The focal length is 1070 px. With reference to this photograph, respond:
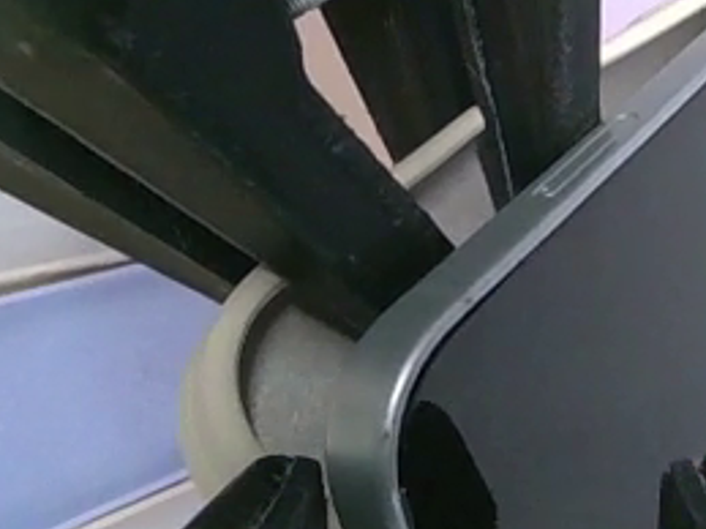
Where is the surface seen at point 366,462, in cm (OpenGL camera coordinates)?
(0.1, -1.5, -8.3)

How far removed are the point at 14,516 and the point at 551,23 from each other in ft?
0.93

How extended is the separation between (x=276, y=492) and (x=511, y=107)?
0.05m

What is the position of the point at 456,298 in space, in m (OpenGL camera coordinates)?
(0.009, -0.003, -0.089)

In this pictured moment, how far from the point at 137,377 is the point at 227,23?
0.32 meters

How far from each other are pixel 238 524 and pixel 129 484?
0.30 metres

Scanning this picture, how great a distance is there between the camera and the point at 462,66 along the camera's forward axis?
0.406 feet

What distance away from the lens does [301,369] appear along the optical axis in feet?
0.33

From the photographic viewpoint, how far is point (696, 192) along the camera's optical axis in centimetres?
11.6

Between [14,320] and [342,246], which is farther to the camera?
[14,320]

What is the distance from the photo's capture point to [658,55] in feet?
0.42

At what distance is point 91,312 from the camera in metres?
0.38

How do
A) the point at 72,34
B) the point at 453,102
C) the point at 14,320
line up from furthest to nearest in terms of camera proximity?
the point at 14,320, the point at 453,102, the point at 72,34

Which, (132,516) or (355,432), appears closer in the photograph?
(355,432)

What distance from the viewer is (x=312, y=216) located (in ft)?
0.29

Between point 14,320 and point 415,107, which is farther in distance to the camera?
point 14,320

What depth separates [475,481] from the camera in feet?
0.29

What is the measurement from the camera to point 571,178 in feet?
0.34

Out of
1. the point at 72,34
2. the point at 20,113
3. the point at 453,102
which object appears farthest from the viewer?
the point at 453,102

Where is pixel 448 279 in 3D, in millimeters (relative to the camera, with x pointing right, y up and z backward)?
(8, -1, -92)

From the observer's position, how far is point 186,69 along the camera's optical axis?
0.08m

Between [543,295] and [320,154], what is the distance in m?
0.02

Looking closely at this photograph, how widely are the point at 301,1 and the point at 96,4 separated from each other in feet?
0.06
